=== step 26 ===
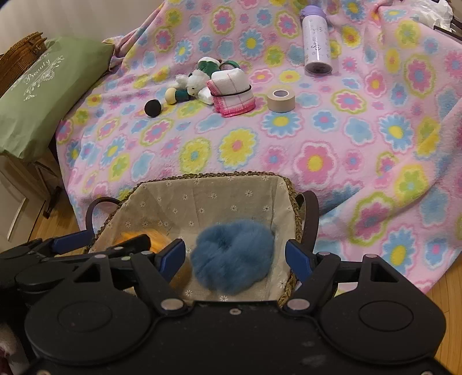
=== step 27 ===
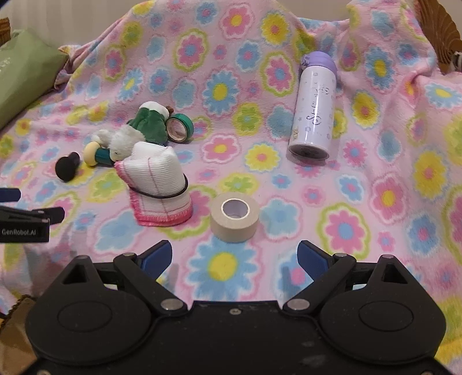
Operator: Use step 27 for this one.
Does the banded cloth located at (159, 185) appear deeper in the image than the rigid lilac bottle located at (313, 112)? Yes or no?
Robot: No
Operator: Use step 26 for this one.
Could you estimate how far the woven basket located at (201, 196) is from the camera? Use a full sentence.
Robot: The distance from the camera to the woven basket located at (201, 196) comes out to 308 millimetres.
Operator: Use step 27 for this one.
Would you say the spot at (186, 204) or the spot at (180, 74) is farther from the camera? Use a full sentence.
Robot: Ranking the spot at (186, 204) and the spot at (180, 74) by depth, the farther comes out as the spot at (180, 74).
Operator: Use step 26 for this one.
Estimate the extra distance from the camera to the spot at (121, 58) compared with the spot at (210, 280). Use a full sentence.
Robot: The spot at (121, 58) is farther from the camera than the spot at (210, 280) by 291 millimetres.
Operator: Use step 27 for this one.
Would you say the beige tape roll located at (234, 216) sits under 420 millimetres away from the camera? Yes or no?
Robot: Yes
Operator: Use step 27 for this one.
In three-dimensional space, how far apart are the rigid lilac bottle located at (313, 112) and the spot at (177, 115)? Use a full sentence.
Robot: The real-world distance between the rigid lilac bottle located at (313, 112) and the spot at (177, 115) is approximately 207 millimetres.
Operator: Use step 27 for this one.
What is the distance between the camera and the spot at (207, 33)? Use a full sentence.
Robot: The distance between the lens and the spot at (207, 33) is 301 millimetres.
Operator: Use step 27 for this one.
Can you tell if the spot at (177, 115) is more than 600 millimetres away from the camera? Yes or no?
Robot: No
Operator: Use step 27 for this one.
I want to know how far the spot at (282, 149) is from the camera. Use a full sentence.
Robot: Seen from the camera, the spot at (282, 149) lies at a depth of 335 millimetres.
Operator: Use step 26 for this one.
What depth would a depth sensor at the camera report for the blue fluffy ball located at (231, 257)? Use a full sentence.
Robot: Along the camera's viewing axis, the blue fluffy ball located at (231, 257) is 245 millimetres out.
